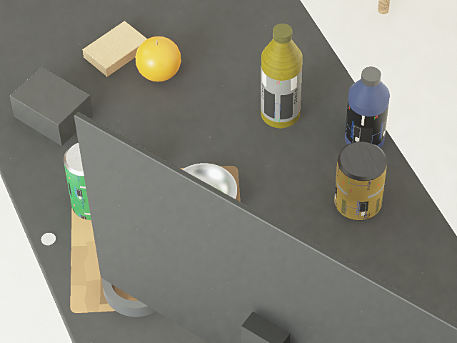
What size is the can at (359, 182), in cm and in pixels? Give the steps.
Physical size: about 12.6 cm
Endpoints: (357, 220), (363, 142)
Apparent size = sqrt((363 - 357)^2 + (220 - 142)^2) = 78 px
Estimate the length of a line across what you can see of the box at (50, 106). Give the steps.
Physical size: about 9.1 cm
Endpoints: (36, 129), (66, 81)
Apparent size = sqrt((66 - 36)^2 + (129 - 81)^2) = 57 px
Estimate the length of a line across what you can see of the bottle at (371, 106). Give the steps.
Physical size: about 6.2 cm
Endpoints: (348, 104), (388, 108)
Apparent size = sqrt((388 - 348)^2 + (108 - 104)^2) = 40 px
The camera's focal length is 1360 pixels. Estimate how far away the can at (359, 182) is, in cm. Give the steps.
Depth = focal length * physical size / apparent size = 1360 * 12.6 / 78 = 219.7 cm
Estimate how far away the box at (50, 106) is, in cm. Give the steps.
Depth = focal length * physical size / apparent size = 1360 * 9.1 / 57 = 217.1 cm
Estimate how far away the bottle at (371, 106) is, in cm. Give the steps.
Depth = focal length * physical size / apparent size = 1360 * 6.2 / 40 = 210.8 cm
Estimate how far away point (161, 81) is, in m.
2.257
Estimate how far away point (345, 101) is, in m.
2.244
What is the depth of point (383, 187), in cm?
206.2
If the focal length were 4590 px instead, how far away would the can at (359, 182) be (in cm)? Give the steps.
Depth = focal length * physical size / apparent size = 4590 * 12.6 / 78 = 741.5 cm
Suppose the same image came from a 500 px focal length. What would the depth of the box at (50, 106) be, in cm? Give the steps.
Depth = focal length * physical size / apparent size = 500 * 9.1 / 57 = 79.8 cm
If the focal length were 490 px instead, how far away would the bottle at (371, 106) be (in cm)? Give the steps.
Depth = focal length * physical size / apparent size = 490 * 6.2 / 40 = 76.0 cm
